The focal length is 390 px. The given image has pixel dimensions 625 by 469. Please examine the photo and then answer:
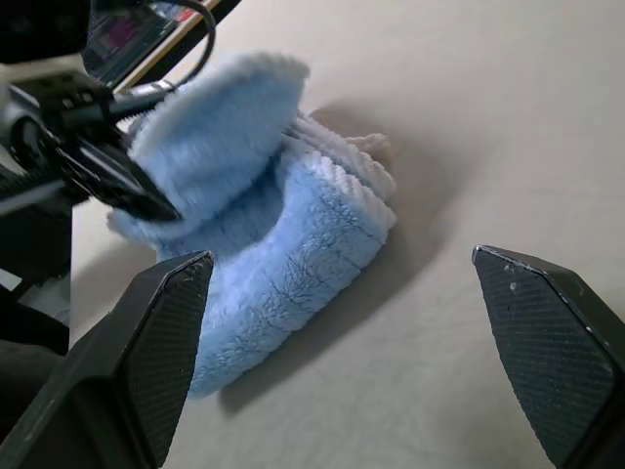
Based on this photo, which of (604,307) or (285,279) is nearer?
(604,307)

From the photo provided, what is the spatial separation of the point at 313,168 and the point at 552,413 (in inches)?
4.07

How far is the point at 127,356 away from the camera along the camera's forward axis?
0.057 meters

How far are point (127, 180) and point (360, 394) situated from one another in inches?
4.93

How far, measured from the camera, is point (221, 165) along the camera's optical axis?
16.0 centimetres

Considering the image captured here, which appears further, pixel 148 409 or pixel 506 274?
pixel 506 274

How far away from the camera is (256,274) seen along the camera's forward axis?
0.465 ft

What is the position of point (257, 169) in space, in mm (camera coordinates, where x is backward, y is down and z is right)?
(-168, -28, -22)

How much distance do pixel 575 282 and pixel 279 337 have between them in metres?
0.098

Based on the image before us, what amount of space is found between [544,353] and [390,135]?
0.146 meters

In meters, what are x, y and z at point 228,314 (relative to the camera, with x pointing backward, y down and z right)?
(-0.140, 0.029, -0.029)

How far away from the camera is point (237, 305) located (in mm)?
139

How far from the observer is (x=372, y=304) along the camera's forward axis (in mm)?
146

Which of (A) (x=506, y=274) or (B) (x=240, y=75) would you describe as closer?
(A) (x=506, y=274)

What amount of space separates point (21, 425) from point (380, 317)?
0.365 ft

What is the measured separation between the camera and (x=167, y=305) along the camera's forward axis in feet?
0.230

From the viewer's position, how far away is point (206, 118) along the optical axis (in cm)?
15.1

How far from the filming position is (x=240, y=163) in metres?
0.163

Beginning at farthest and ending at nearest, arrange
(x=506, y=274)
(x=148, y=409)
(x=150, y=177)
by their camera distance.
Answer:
(x=150, y=177)
(x=506, y=274)
(x=148, y=409)

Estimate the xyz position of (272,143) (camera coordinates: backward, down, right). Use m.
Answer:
(-0.163, -0.038, -0.014)

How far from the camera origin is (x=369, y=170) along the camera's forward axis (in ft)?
0.489

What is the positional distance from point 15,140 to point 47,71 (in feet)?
0.122

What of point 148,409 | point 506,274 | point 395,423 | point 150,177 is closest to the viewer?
point 148,409
